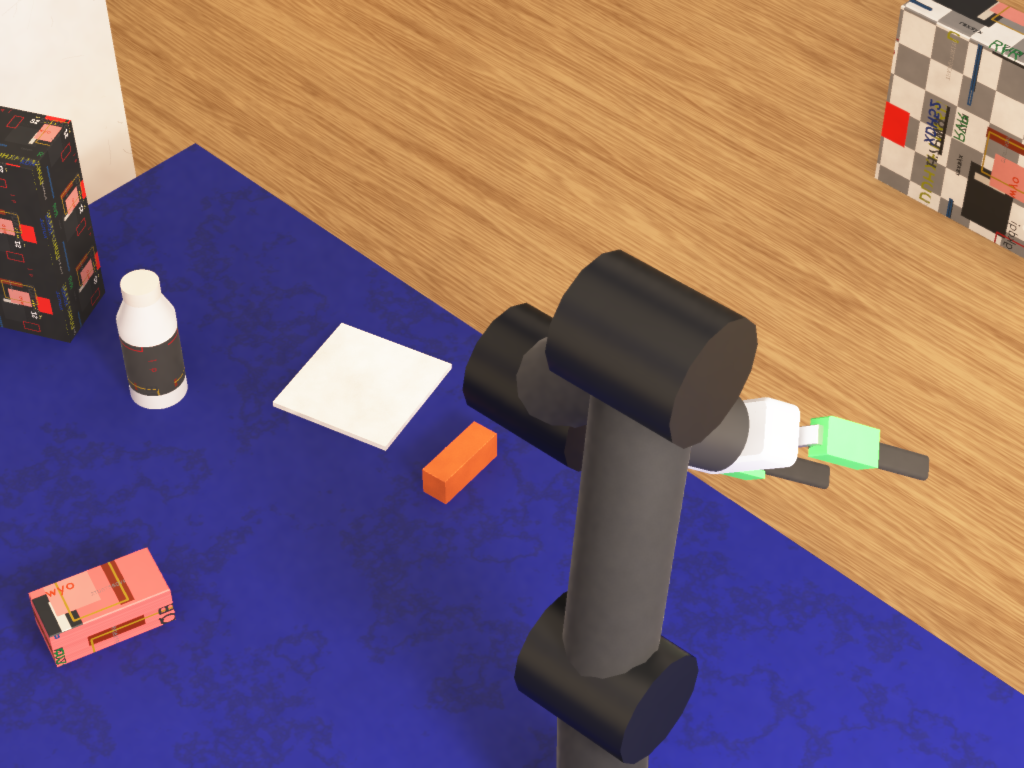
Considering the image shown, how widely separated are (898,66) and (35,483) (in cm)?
163.2

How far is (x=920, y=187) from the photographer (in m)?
2.927

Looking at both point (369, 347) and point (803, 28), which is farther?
point (803, 28)

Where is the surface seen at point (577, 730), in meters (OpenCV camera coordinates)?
(0.039, 0.205, 1.203)

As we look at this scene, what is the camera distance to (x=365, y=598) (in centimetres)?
150.1

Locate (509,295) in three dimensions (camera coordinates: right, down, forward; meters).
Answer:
(-0.003, -0.123, 2.812)

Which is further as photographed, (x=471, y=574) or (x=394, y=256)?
(x=394, y=256)

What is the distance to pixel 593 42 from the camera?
3.237m

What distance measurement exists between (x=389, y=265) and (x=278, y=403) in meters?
1.233

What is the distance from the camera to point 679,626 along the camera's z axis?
1480mm

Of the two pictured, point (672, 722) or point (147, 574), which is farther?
point (147, 574)

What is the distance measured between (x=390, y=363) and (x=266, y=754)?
1.276ft

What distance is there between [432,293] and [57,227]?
3.983 feet

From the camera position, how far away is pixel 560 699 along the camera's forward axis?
1.191 metres

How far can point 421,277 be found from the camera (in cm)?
284.0

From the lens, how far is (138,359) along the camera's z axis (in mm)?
1604

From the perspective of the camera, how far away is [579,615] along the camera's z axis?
115.5 centimetres
